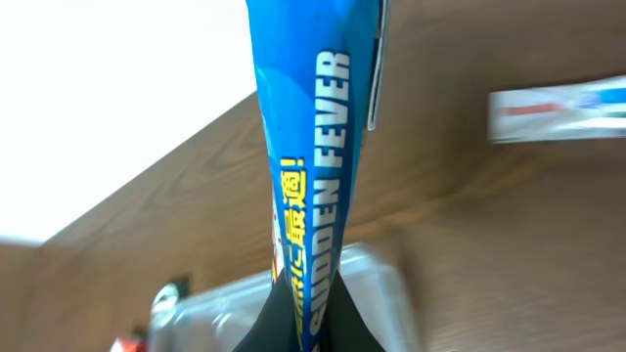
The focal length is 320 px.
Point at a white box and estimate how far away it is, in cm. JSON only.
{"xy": [558, 106], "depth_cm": 29.6}
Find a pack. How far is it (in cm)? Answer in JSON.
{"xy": [313, 166], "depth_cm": 6.1}
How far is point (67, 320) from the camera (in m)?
0.72
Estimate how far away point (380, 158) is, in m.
0.42
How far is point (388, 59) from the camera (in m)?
0.46
